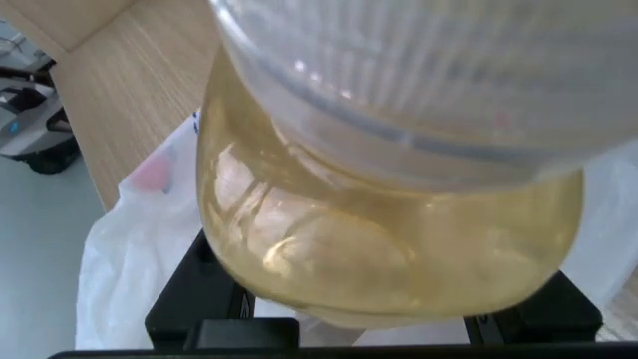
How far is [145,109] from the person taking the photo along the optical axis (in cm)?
32.1

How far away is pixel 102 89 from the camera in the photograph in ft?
1.202

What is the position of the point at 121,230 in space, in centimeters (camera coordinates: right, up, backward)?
(-10.7, -2.9, -17.5)

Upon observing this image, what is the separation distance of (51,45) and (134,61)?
156 millimetres

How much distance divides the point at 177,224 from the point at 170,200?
14 mm

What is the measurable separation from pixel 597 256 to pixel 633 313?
0.026m

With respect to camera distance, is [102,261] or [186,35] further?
[186,35]

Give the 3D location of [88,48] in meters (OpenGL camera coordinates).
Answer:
(-0.309, 0.174, -0.434)

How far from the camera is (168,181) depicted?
0.188 meters

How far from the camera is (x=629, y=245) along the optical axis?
0.508ft

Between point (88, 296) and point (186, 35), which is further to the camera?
point (186, 35)

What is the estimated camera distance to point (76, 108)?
36.2cm

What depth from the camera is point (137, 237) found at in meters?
0.174

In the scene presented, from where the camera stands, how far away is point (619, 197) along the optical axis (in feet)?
0.542

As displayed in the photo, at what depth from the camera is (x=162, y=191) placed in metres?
0.186

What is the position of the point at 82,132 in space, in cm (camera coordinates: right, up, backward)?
(-24.3, 4.7, -33.3)

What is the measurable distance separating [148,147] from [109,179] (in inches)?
1.68

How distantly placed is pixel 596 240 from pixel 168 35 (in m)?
0.437

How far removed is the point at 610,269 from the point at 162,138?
0.318m

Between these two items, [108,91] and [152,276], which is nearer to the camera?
[152,276]

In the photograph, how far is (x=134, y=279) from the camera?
16.0cm
